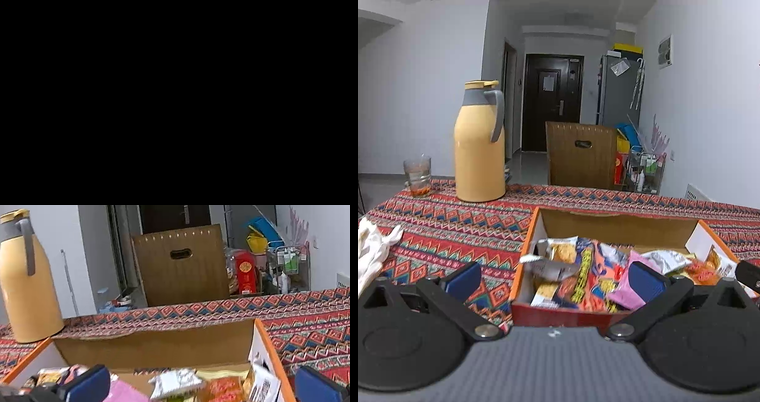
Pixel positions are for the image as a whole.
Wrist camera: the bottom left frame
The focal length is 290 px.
Is the silver packet at (176, 377) more than 10 centimeters in width? (yes/no)
no

